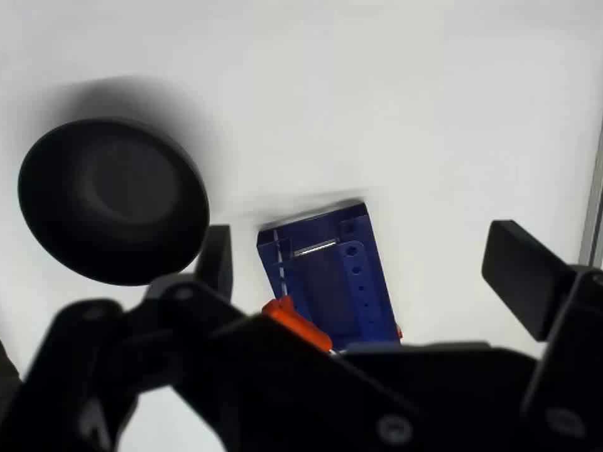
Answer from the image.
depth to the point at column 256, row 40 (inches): 18.2
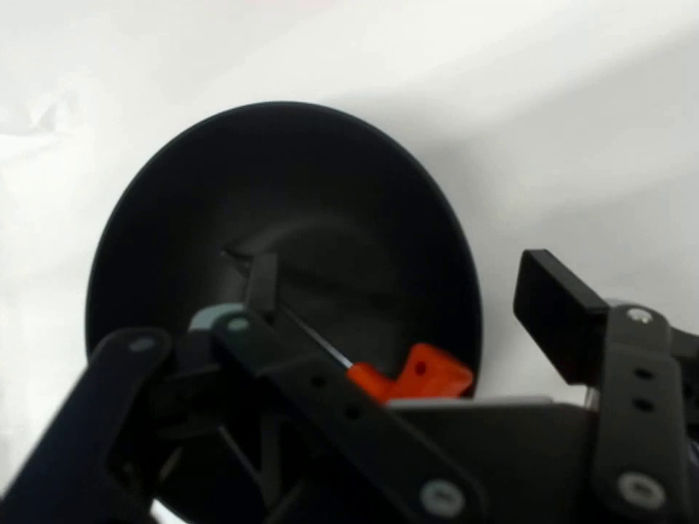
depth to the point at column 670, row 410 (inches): 3.3
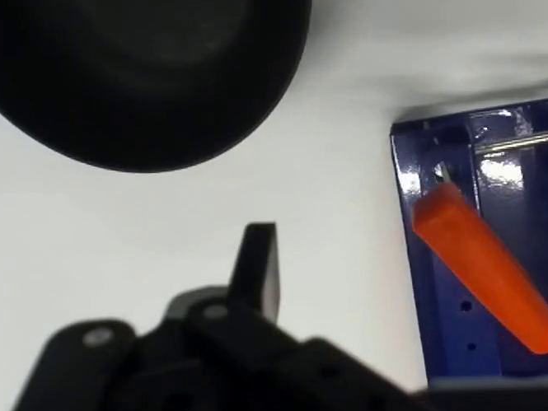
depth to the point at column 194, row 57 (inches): 15.3
